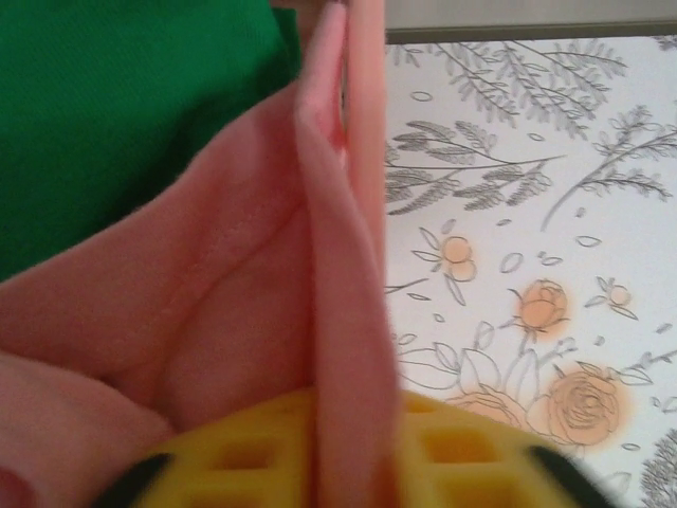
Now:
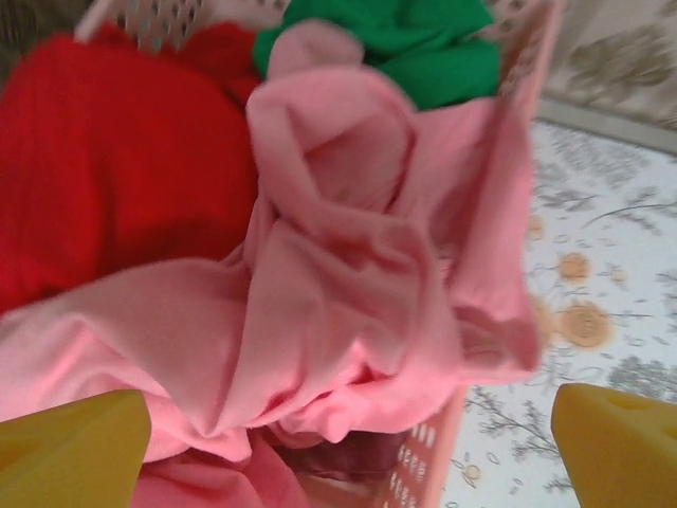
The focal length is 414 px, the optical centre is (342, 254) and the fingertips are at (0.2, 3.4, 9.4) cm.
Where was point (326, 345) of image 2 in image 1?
out of view
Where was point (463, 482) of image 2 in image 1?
out of view
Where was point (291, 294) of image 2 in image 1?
out of view
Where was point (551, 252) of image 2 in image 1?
[499, 294]
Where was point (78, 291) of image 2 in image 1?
out of view
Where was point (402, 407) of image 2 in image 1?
out of view
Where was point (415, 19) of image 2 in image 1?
out of view
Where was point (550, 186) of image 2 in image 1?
[466, 169]
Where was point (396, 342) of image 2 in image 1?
out of view
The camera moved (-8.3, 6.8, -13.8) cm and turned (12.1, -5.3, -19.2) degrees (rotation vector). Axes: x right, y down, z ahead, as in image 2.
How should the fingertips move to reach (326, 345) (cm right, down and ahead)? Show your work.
Same point in image 1: out of view, so can't triangulate
Depth by eye: about 14.1 cm
Right of the camera = (x - centre x) * depth / focal length = (326 - 342) * 14.1 / 414 = -0.5 cm
Down from the camera = (y - centre y) * depth / focal length = (345 - 254) * 14.1 / 414 = 3.1 cm
Offset = (right, down, depth) - fingertips = (-0.5, 3.1, 14.1) - (0.2, 3.4, 9.4) = (-0.7, -0.3, 4.7) cm
Would the fingertips close on that exact spot? no
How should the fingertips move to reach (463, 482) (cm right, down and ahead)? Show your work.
Same point in image 1: out of view, so can't triangulate
Depth by eye: about 23.6 cm
Right of the camera = (x - centre x) * depth / focal length = (463 - 342) * 23.6 / 414 = 6.9 cm
Down from the camera = (y - centre y) * depth / focal length = (482 - 254) * 23.6 / 414 = 13.0 cm
Offset = (right, down, depth) - fingertips = (6.9, 13.0, 23.6) - (0.2, 3.4, 9.4) = (6.7, 9.6, 14.2) cm
Would the fingertips close on that exact spot? no
